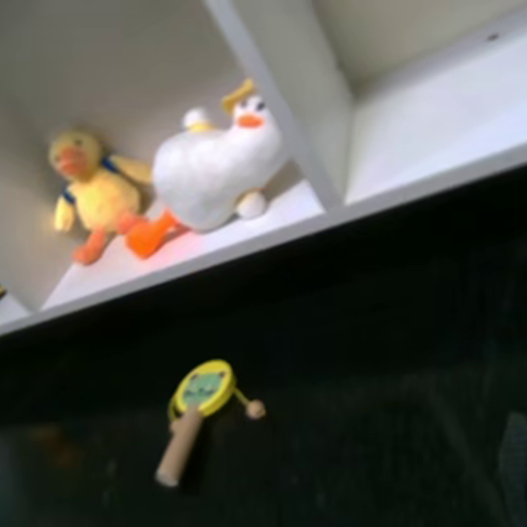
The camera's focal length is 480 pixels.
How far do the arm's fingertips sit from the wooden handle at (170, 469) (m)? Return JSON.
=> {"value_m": 0.243}
